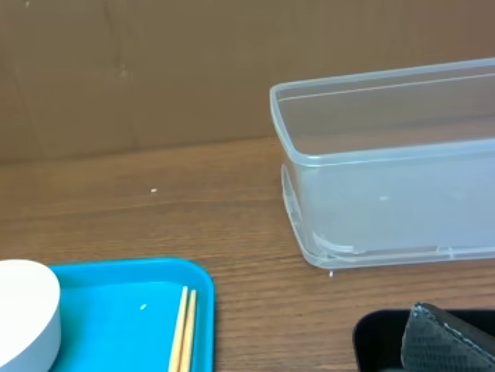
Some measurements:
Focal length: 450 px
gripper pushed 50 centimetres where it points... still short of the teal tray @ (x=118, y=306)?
no
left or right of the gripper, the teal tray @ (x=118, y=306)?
left
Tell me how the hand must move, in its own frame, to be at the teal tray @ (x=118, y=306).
left: 5.7 centimetres / down: 18.7 centimetres / forward: 21.0 centimetres
